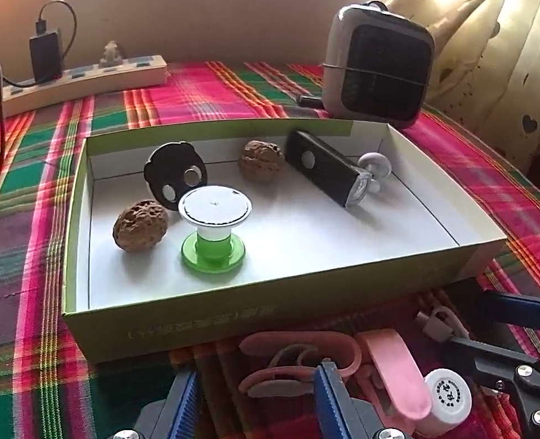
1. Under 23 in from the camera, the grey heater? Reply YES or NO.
YES
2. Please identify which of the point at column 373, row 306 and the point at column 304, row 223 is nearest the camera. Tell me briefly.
Closer: the point at column 373, row 306
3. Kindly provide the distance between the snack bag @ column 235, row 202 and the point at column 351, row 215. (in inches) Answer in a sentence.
I'd need a view that shows the snack bag, and this one doesn't.
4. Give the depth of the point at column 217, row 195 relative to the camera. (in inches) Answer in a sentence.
Its depth is about 6.6 in.
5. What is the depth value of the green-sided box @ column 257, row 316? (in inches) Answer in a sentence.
I'd estimate 5.4 in.
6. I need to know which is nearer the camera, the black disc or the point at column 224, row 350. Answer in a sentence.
It's the point at column 224, row 350.
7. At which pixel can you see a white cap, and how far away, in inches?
column 449, row 399, 4.5 in
